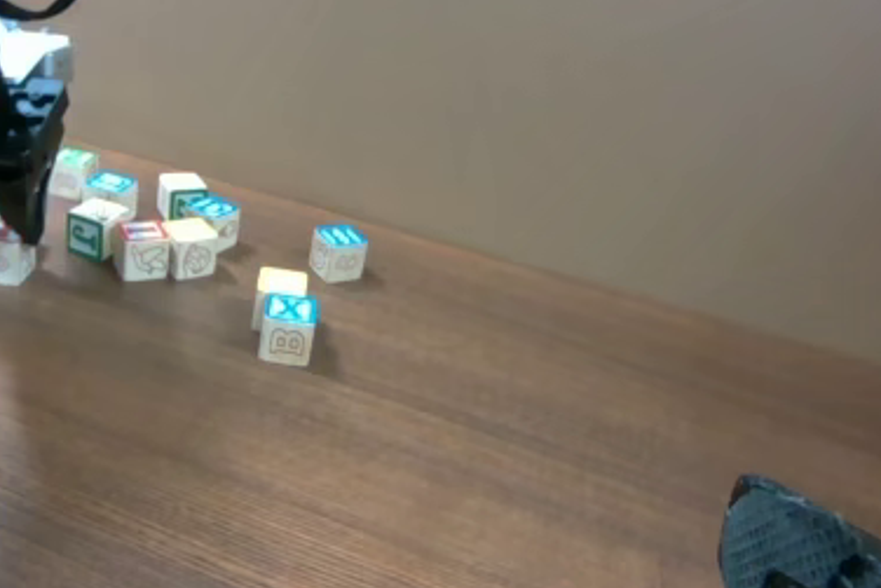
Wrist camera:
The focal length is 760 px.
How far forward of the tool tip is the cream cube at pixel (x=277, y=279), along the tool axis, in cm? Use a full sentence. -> Along where the gripper points, the separation between its tips and the cream cube at pixel (x=277, y=279) is 34.7 cm.
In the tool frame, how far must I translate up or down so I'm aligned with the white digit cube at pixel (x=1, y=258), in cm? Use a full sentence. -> The TCP, moving up or down in the end effector's frame to center on the white digit cube at pixel (x=1, y=258), needs to go 13.6 cm down.
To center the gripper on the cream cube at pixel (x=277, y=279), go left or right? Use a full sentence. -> Compared with the jaws, the cream cube at pixel (x=277, y=279) is off to the left.
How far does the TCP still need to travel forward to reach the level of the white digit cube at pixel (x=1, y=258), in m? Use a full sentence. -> For the fingertips to be even with the white digit cube at pixel (x=1, y=258), the arm must advance 0.341 m.
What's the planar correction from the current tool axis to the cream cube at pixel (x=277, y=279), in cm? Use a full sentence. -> The alignment correction needed for the cream cube at pixel (x=277, y=279) in the gripper frame is 5.1 cm left and 15.3 cm down.
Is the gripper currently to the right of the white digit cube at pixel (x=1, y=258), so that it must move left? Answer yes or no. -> yes
